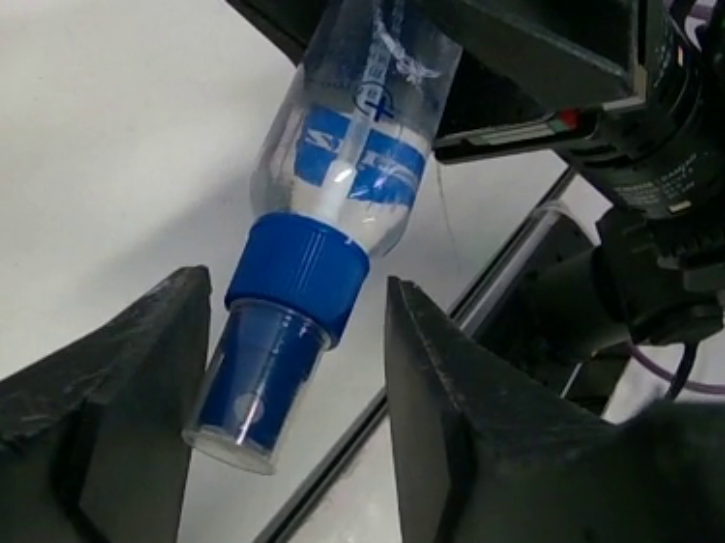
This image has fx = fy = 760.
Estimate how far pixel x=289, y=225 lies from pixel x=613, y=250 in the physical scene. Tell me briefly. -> The Euclidean distance from pixel x=613, y=250 to pixel x=289, y=225 measures 364 mm.
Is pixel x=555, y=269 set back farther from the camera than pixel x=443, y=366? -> yes
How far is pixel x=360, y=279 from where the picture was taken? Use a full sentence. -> From the viewpoint of this photo, pixel x=360, y=279 is 135 mm away.
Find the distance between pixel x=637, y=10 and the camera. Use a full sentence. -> In this image, the depth of pixel x=637, y=10 is roughly 175 mm.
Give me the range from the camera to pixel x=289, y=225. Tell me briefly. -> The image puts pixel x=289, y=225 at a depth of 131 mm.
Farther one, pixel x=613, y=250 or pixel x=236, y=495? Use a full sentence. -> Of the two, pixel x=613, y=250 and pixel x=236, y=495, the farther is pixel x=613, y=250.
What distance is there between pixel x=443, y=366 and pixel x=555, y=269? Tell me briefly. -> The distance separating pixel x=443, y=366 and pixel x=555, y=269 is roughly 431 mm.
